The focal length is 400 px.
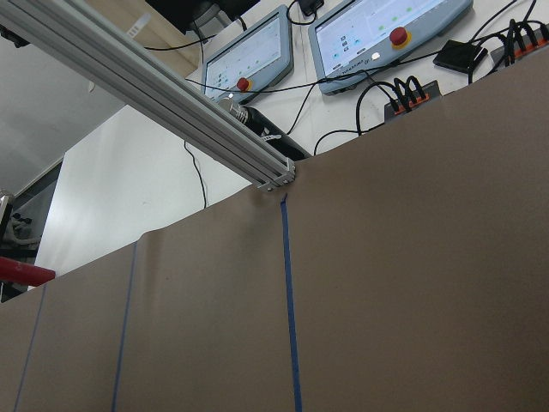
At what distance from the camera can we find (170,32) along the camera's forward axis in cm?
116.3

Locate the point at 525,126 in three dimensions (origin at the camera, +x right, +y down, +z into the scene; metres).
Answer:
(0.278, -0.087, 0.441)

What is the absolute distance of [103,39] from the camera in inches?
15.40

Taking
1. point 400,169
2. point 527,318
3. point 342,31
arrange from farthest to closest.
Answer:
1. point 342,31
2. point 400,169
3. point 527,318

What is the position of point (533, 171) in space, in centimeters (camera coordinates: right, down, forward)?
(27.4, -3.5, 41.9)

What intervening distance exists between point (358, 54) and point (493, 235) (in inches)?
18.47

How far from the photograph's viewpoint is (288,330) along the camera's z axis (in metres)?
0.54

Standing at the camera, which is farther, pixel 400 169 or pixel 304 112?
pixel 304 112

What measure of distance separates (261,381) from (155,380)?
229mm

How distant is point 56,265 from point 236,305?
0.96 m

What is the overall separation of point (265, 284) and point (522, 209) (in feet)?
1.13

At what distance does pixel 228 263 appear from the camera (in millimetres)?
655

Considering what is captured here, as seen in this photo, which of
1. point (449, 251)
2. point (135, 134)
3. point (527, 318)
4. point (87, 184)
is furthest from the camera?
point (87, 184)

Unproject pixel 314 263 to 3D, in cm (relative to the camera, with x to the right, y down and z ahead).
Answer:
(5.4, 8.1, 54.9)

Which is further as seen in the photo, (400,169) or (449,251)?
(400,169)

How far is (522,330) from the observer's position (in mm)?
374

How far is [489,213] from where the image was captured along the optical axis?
0.43 meters

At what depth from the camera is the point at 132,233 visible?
109.0 cm

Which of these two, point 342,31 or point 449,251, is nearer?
point 449,251

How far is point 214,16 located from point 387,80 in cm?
94.6

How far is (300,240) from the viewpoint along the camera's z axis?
579 mm

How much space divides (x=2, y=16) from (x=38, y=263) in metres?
1.25

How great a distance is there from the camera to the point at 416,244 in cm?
46.9
